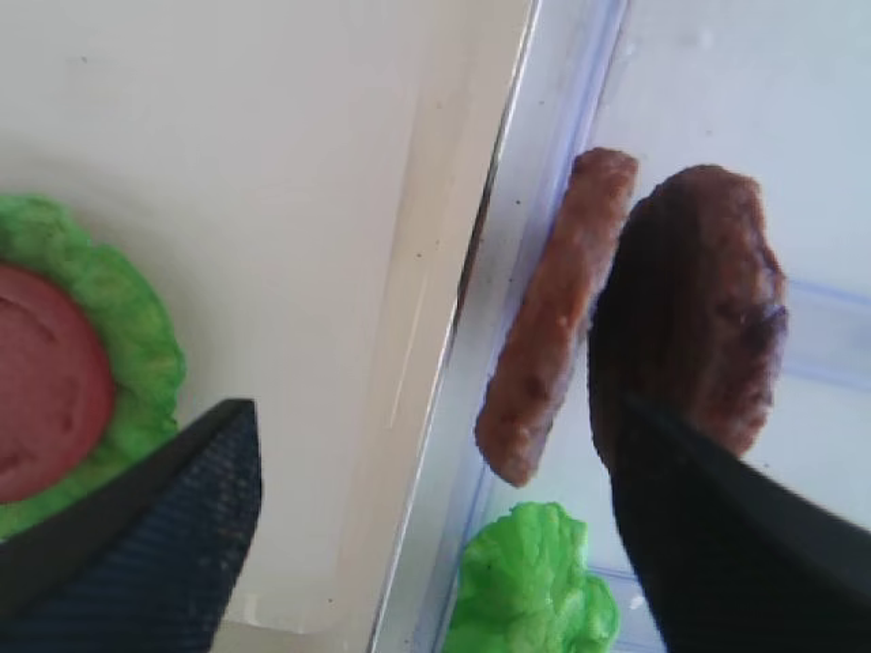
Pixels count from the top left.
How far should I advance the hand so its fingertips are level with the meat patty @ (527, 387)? 17 mm.
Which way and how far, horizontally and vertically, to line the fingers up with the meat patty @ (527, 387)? Right: 19 mm, up: 2 mm.
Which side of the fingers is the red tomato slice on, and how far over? Left: 115 mm.
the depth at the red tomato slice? 204 mm.
